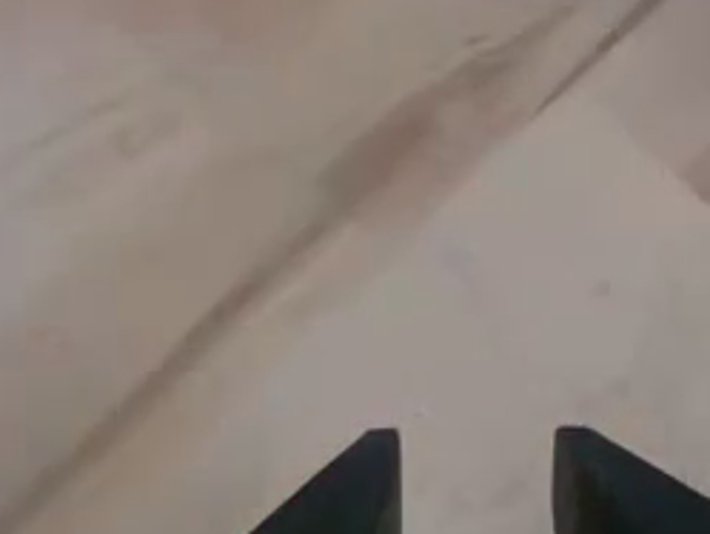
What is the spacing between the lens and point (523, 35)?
221mm

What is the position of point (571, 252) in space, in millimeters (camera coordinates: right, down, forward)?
(48, -3, 203)

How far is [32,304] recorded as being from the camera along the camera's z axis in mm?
184

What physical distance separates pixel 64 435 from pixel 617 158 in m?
0.134

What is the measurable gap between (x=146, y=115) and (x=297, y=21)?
4.1 cm

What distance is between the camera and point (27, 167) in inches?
7.61

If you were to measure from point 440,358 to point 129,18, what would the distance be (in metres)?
0.101

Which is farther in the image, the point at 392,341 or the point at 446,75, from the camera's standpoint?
the point at 446,75

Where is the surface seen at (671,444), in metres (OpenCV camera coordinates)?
(0.067, 0.037, 0.191)

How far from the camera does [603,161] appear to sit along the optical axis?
0.212 m

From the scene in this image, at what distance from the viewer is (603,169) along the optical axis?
21.2cm

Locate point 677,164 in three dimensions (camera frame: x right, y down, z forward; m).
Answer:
(0.076, -0.024, 0.215)

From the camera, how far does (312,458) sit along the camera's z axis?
18.1 cm

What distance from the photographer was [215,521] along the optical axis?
0.174 m

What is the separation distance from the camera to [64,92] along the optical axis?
0.656 feet

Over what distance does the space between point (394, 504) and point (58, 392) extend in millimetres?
109

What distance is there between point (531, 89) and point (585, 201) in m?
0.030

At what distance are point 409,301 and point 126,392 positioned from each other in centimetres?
6.0

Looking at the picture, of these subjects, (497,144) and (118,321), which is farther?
(497,144)

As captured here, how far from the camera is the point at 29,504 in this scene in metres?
0.171
